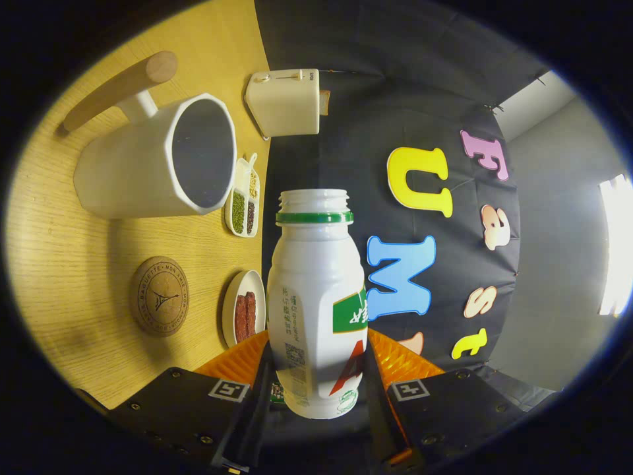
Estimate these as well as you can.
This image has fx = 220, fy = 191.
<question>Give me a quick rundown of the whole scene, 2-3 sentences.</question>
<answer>A gripper is holding a white plastic bottle in front of a wooden table, seen sideways through a fisheye lens. On the table are a white vessel with a wooden handle, a cream box-shaped appliance, a round coaster, a divided dish and a plate with reddish-brown food. Behind it, colorful letters are stuck on a black backdrop.</answer>
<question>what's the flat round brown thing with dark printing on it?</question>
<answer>It looks like a cork or wooden coaster.</answer>
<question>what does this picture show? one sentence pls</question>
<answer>A fisheye wrist-camera view of a gripper holding a bottle, with tabletop kitchen items and a black backdrop with colored letters behind it.</answer>
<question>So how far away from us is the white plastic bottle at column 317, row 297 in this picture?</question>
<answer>9.0 cm</answer>
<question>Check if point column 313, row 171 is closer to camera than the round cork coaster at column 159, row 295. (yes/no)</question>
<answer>no</answer>
